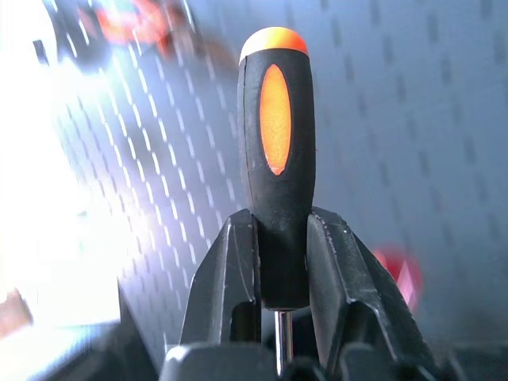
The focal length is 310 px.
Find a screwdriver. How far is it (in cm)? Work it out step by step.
Location: (275, 151)
Edge pixels: (246, 201), (312, 199)
Span in pixels = √((312 − 246)² + (201 − 199)²) = 66 px
Real span ≈ 2.0 cm
Depth = focal length × real span / span in pixels = 310 × 2.0 / 66 = 9.4 cm
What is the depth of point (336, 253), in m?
0.073
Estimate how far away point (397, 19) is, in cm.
18.0
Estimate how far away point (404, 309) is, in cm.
6.5
